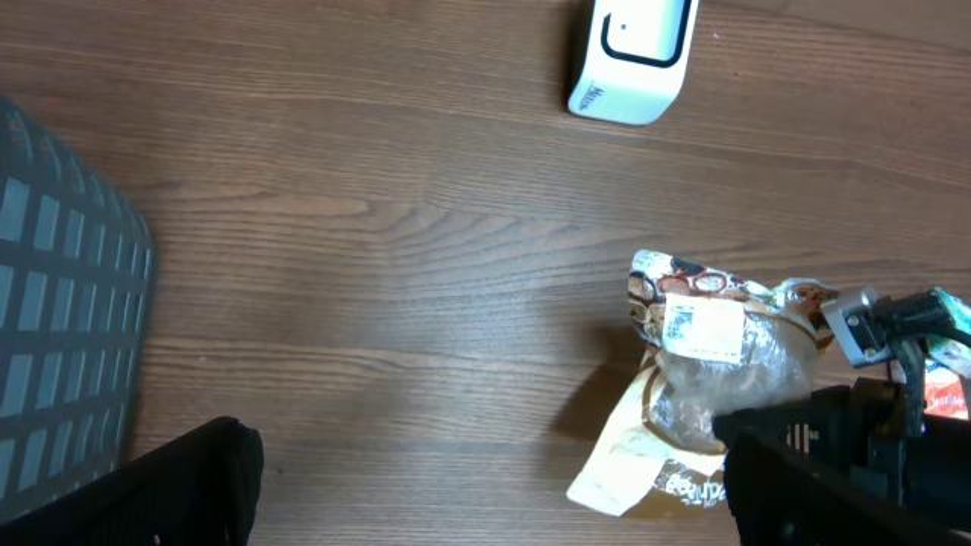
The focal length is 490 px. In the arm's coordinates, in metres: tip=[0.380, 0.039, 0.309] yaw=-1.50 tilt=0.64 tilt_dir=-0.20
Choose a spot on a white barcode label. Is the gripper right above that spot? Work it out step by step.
White barcode label: at (703, 319)
Spot straight below the gripper: (409, 376)
Offset right in the image ≈ 0.176 m
Offset up in the image ≈ 0.041 m
Image right, in the arm's axes = (cos(yaw), sin(yaw)) = (cos(-1.50), sin(-1.50)) = (0.071, -0.997)
Image up, in the arm's axes = (-sin(yaw), cos(yaw)) = (0.997, 0.071)
Move = offset right × image right + offset up × image up = 0.176 × (0.071, -0.997) + 0.041 × (0.997, 0.071) = (0.053, -0.173) m
Target = tip + move = (0.380, 0.039) + (0.053, -0.173) = (0.433, -0.134) m
Distance to move = √(0.053² + (-0.173)²) = 0.181 m
Lined up (within 0.02 m)? 0.181 ≥ 0.02, so no
